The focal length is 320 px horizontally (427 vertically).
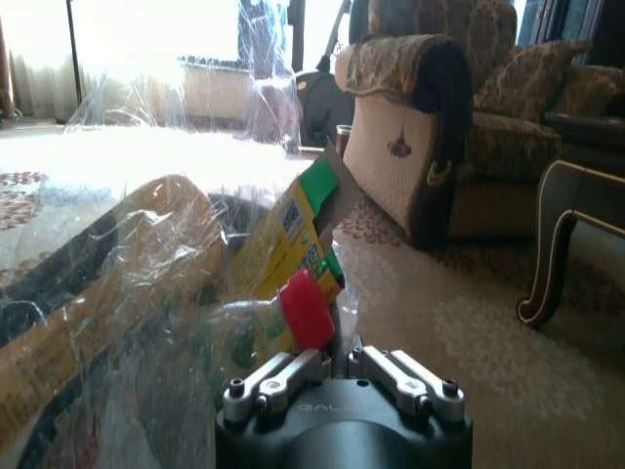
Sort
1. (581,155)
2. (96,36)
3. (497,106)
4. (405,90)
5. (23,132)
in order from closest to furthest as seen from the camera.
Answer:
1. (581,155)
2. (405,90)
3. (497,106)
4. (23,132)
5. (96,36)

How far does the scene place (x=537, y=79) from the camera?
159.5 cm

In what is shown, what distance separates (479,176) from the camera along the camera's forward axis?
1.381 metres

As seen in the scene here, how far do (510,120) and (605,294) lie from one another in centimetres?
67.4

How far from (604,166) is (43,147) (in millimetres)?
2923

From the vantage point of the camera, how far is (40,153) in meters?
2.017

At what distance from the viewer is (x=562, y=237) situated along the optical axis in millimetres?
950

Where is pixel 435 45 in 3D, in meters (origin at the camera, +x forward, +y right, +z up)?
(1.195, 0.450, 0.550)

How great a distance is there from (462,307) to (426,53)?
71.2cm

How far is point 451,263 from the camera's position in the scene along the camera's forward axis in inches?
54.00

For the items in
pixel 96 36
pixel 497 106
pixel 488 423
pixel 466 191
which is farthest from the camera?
pixel 96 36

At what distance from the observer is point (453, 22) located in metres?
1.821

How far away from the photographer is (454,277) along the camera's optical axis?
50.10 inches

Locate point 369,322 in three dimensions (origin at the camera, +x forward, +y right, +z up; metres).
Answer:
(0.971, 0.165, -0.190)

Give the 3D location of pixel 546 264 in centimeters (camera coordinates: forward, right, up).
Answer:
(98.5, 71.9, -5.7)

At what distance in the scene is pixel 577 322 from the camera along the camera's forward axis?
3.573 ft

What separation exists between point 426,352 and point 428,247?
25.32 inches

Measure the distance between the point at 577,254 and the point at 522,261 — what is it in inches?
15.49

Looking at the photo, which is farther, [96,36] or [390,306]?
[96,36]

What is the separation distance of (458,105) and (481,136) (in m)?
0.154

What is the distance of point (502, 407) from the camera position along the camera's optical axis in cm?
75.3

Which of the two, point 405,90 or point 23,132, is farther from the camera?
point 23,132

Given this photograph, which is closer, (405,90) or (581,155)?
(581,155)
